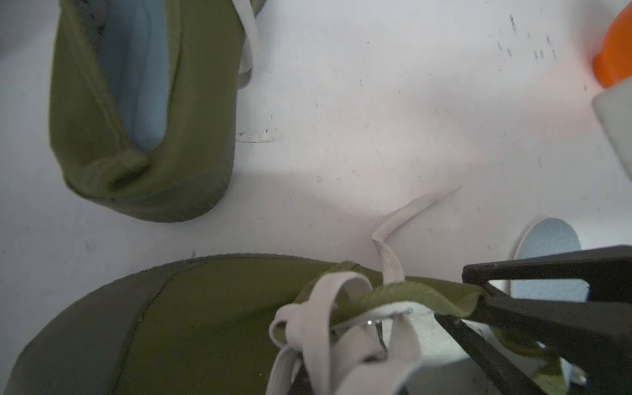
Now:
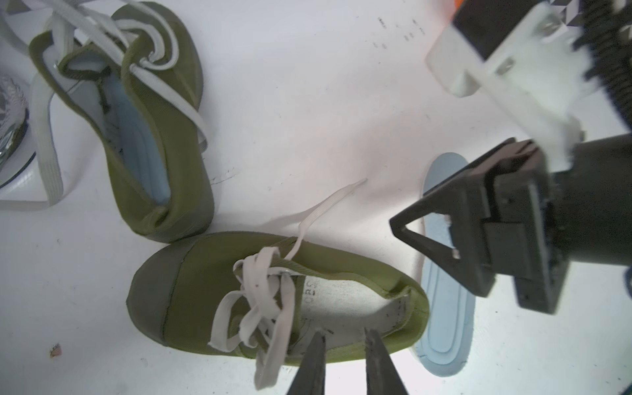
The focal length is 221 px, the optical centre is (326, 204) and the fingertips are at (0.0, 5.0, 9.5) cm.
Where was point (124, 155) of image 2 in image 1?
[103, 37]
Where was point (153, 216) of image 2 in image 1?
[112, 167]
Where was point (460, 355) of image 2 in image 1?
out of view
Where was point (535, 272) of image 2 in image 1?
out of view
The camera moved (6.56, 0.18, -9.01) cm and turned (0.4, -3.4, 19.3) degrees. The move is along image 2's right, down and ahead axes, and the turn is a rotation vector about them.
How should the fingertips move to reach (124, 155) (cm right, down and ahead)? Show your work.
Same point in image 1: (103, 37)
Lens distortion: small
Corrected for the turn = (103, 37) rotated by (-0.4, 3.4, -19.3) degrees = (90, 125)
Parallax in x = 90 - 124 = -34 px
Pixels from centre = 90 - 326 = -236 px
Depth = (focal length * move right - pixels from centre * move ahead) / parallax = (221 * 6.56 - (-236) * (-9.01)) / (-34) = (1449.76 - 2126.36) / (-34) = -676.6 / (-34) = 19.9 cm
Right of the camera ≈ -18.3 cm
Down from the camera ≈ -4.2 cm
Offset = (right, down, depth) - fingertips = (-18.3, -4.2, 19.9) - (0.0, 5.0, 9.5) = (-18.3, -9.2, 10.4) cm
Between the fingers? no
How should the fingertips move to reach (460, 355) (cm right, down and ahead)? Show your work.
Same point in image 1: out of view, so can't triangulate
Depth ≈ 23.2 cm
Right of the camera ≈ 14.1 cm
Down from the camera ≈ 14.8 cm
Offset = (right, down, depth) - fingertips = (14.1, 14.8, 23.2) - (0.0, 5.0, 9.5) = (14.1, 9.8, 13.7) cm
Between the fingers? no
